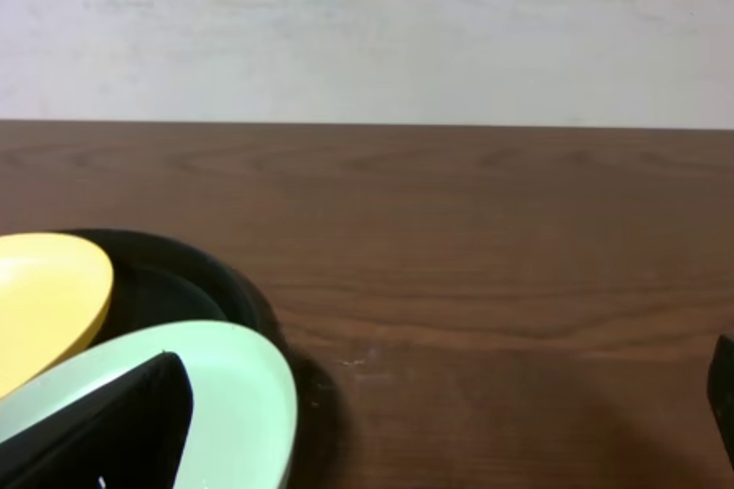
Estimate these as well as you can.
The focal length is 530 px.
[request] Tell me how much farther the gripper must advance to line up with the yellow plate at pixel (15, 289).
1: 23.2 cm
2: 6.3 cm
3: 44.8 cm
4: 12.1 cm
[reply] 1: 23.2 cm
[request] Give the horizontal offset in the image from the fingertips to the yellow plate.
1: 29.7 cm right
2: 29.7 cm left
[reply] 2: 29.7 cm left
